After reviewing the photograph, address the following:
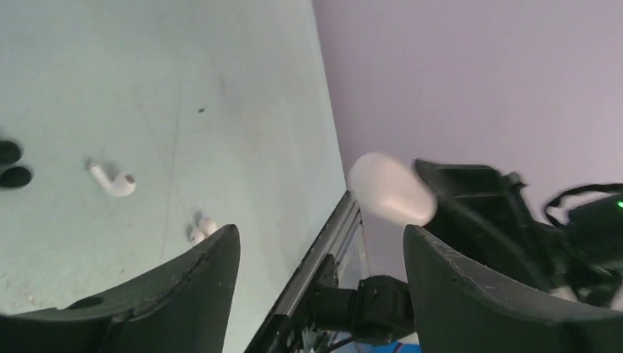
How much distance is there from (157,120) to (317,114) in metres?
0.36

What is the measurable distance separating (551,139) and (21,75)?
70.4 centimetres

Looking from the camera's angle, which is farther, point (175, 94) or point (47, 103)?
point (175, 94)

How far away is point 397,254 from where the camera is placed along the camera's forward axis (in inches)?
32.76

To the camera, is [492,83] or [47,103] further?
[492,83]

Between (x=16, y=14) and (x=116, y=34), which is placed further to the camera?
(x=116, y=34)

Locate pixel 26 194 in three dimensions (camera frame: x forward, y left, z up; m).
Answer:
(0.210, 0.160, -0.010)

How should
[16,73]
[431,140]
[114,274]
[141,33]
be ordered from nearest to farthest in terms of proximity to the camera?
[16,73] → [114,274] → [141,33] → [431,140]

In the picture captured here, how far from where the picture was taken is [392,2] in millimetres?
621

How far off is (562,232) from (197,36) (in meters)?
0.37

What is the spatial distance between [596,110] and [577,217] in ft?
1.33

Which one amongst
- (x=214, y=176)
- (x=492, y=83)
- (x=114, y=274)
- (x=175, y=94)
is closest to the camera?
(x=114, y=274)

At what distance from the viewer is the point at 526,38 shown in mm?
571

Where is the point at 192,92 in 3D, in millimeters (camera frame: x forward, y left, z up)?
(342, 109, 77)

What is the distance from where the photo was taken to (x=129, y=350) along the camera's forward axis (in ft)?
0.22

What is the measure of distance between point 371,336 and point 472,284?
0.43 metres

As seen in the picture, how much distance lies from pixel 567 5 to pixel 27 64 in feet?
2.19

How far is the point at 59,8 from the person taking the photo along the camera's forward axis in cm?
23.5

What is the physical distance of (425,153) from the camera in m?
0.70

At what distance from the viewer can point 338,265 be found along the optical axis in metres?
0.67

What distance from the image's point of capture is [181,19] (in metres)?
0.33

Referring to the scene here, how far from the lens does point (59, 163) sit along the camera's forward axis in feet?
0.75

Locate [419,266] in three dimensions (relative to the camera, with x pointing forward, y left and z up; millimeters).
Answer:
(116, -35, -29)
